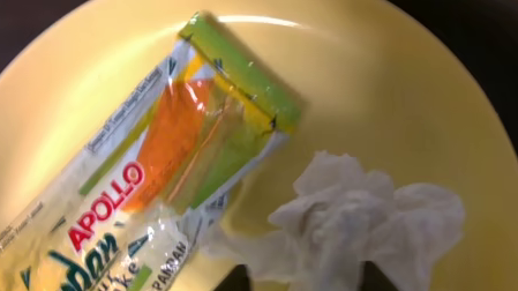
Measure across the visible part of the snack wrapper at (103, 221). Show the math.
True span ≈ 5.1 cm
Edge pixels: (56, 178), (170, 283)
Apparent span = sqrt((170 - 56)^2 + (283 - 178)^2) = 155 px
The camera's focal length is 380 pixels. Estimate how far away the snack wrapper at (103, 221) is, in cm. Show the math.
Distance = focal length * true span / apparent span = 380 * 5.1 / 155 = 12.5 cm
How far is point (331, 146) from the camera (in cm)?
13.2
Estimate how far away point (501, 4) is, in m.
0.146
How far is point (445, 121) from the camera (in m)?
0.122
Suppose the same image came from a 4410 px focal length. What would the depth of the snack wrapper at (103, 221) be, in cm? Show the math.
Distance = focal length * true span / apparent span = 4410 * 5.1 / 155 = 145.1 cm
